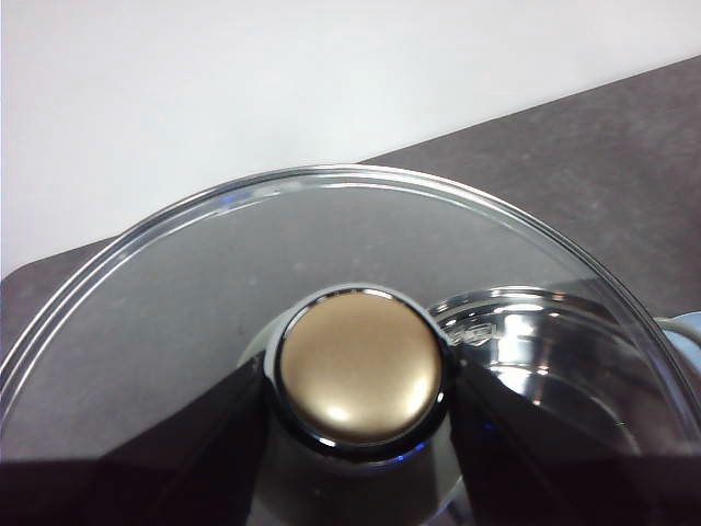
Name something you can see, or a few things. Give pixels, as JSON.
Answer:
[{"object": "glass lid", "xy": [218, 286]}]

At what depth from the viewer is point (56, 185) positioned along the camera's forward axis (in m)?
0.71

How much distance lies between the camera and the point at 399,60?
0.76 m

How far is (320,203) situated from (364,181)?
0.74 inches

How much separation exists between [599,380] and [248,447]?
123mm

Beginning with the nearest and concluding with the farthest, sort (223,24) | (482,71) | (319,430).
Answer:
(319,430)
(223,24)
(482,71)

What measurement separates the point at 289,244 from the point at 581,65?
86.6 cm

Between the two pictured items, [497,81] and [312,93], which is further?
[497,81]

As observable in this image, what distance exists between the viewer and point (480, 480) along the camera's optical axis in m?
0.10

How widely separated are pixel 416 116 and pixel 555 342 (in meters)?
0.71

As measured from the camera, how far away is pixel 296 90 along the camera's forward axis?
0.74 m

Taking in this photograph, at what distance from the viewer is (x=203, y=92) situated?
0.70m

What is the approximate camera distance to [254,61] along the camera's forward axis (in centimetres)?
69.8

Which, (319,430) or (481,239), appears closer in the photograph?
(319,430)

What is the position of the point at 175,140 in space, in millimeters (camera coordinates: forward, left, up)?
(727, 266, 179)

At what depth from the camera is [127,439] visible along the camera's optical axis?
0.517 feet

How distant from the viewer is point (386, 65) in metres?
0.76

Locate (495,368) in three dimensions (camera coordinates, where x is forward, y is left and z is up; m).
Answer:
(0.171, -0.047, -0.036)
